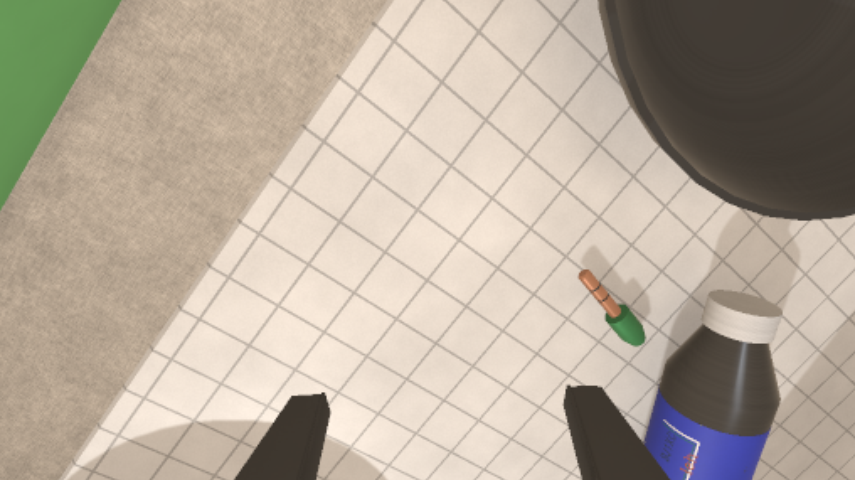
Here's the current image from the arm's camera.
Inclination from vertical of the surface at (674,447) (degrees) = 21
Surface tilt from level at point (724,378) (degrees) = 47
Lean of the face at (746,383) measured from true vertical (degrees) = 61
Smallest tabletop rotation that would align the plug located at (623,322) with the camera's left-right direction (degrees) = 48
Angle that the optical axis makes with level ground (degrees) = 71
